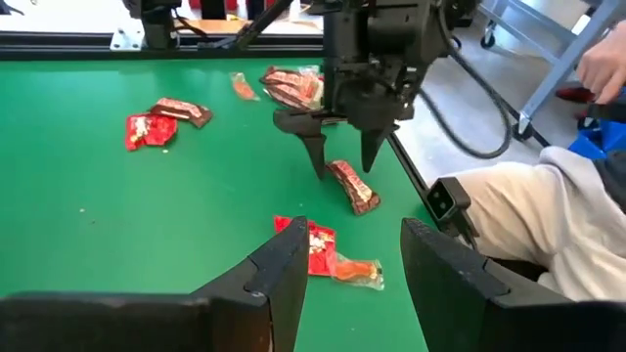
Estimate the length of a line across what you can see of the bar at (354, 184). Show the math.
Physical size ≈ 8.2 cm
Endpoints: (339, 160), (370, 210)
Apparent size = sqrt((370 - 339)^2 + (210 - 160)^2) = 59 px
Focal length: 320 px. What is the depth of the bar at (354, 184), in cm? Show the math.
Depth = focal length * physical size / apparent size = 320 * 8.2 / 59 = 44.5 cm
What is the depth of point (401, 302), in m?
0.350
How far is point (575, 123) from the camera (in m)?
2.115
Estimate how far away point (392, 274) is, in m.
0.372
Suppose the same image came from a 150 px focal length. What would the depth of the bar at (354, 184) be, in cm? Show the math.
Depth = focal length * physical size / apparent size = 150 * 8.2 / 59 = 20.8 cm
